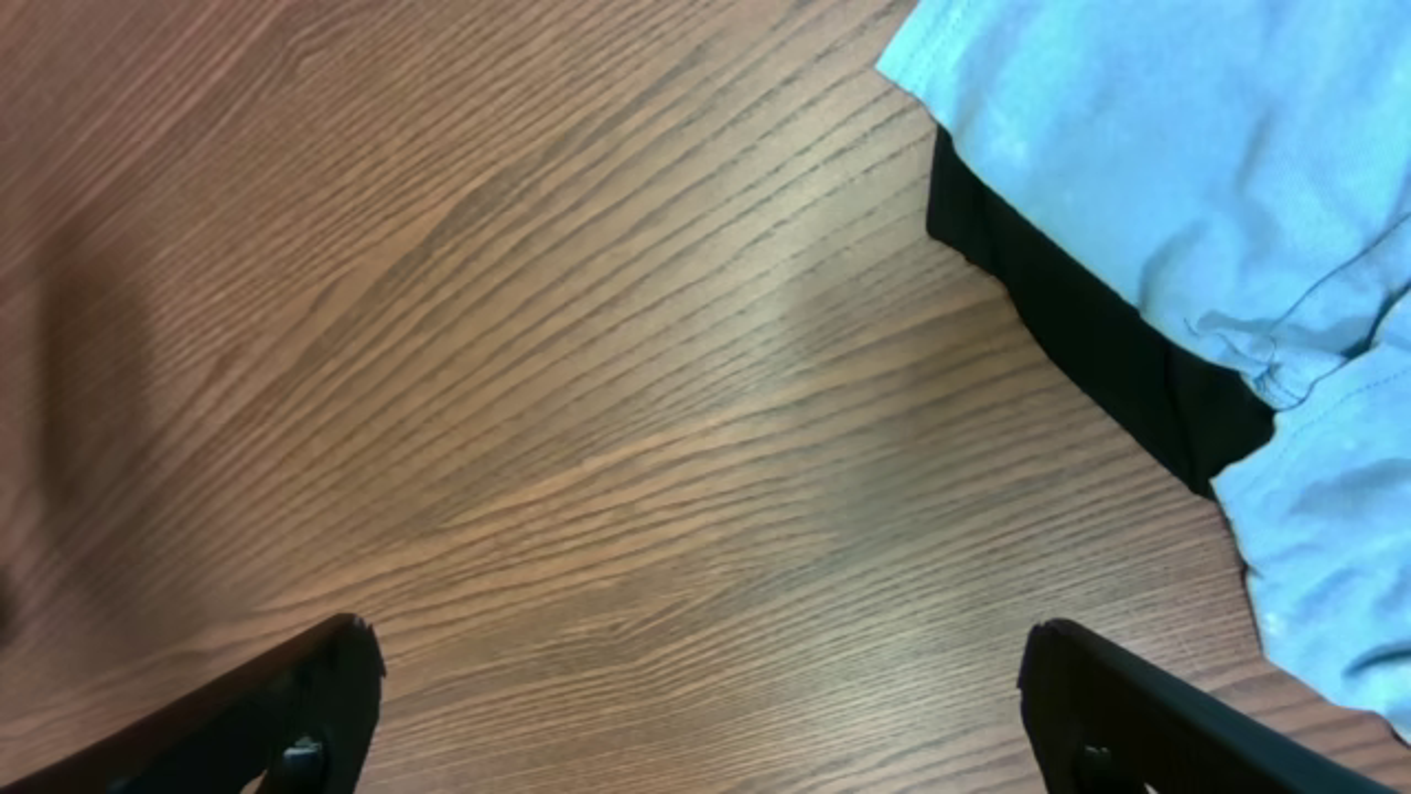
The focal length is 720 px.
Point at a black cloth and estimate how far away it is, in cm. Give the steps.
Pixel: (1182, 404)
Edges: (931, 181), (1242, 458)
Apparent size = √((1242 - 931)² + (458 - 181)²) = 416 px
Real size ≈ 13.3 cm
Depth = focal length × real size / apparent size = 720 × 13.3 / 416 = 23.0 cm
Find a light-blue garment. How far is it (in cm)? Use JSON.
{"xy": [1182, 129], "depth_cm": 20.0}
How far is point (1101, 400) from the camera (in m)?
0.240
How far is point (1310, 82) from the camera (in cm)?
18.6
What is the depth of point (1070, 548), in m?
0.260
